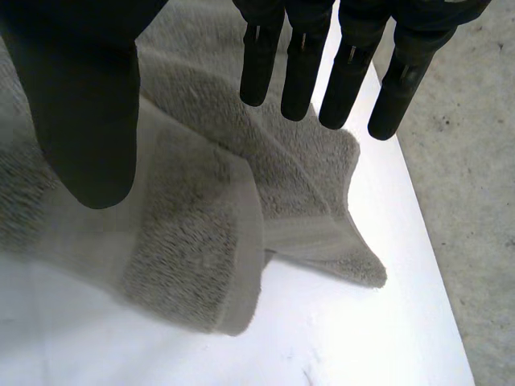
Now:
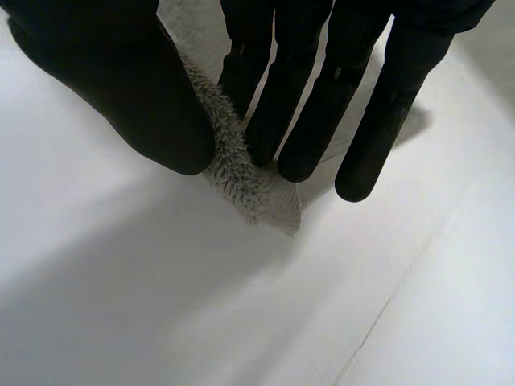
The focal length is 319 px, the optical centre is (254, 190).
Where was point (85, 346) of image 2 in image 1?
out of view
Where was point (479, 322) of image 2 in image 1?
out of view
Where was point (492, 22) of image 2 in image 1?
[463, 226]
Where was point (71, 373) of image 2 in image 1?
out of view
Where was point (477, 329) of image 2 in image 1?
out of view
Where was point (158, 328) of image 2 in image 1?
out of view
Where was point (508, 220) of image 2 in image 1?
out of view
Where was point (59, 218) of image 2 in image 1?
out of view
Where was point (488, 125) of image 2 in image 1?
[429, 347]
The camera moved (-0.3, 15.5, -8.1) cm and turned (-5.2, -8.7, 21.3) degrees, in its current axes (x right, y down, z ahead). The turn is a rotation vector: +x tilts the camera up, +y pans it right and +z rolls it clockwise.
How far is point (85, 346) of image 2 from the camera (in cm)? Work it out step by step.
Same point in image 1: out of view, so can't triangulate
Depth by eye ≈ 14.7 cm
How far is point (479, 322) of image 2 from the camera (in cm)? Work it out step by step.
Same point in image 1: out of view, so can't triangulate
Depth by eye ≈ 26.1 cm
